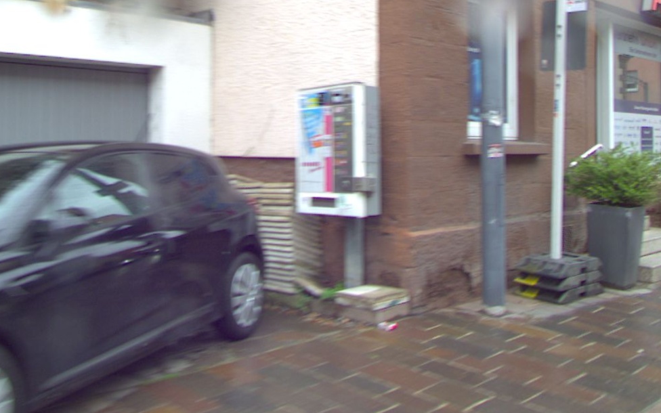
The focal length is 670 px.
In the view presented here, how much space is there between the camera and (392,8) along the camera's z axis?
5.61 m

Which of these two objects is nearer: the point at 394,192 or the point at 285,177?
the point at 394,192

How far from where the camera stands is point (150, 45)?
21.7 ft

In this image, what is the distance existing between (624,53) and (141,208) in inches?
293

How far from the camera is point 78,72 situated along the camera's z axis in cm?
632

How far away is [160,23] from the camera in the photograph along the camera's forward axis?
264 inches

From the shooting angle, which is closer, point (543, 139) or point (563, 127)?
point (563, 127)

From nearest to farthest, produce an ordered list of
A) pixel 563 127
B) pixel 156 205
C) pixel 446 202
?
pixel 156 205, pixel 446 202, pixel 563 127

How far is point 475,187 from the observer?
627cm

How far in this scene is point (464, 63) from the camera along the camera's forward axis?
6091mm

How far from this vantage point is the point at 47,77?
19.9 feet

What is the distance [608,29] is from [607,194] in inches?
116

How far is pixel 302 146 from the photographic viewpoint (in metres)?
5.75

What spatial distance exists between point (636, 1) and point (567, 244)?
3.29m

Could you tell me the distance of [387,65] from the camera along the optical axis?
5.68 m

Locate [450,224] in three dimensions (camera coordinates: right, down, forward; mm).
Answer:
(991, 132, 5998)

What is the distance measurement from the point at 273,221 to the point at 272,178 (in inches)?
28.8

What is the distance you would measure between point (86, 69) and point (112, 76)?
0.31 metres

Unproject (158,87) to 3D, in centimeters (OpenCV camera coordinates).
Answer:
(-181, -121, 686)

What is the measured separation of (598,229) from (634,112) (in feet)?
10.4

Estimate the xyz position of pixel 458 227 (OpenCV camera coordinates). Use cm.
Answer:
(106, 15, 604)

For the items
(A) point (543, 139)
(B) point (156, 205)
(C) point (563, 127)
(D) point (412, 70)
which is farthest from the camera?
(A) point (543, 139)

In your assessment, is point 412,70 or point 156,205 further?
point 412,70
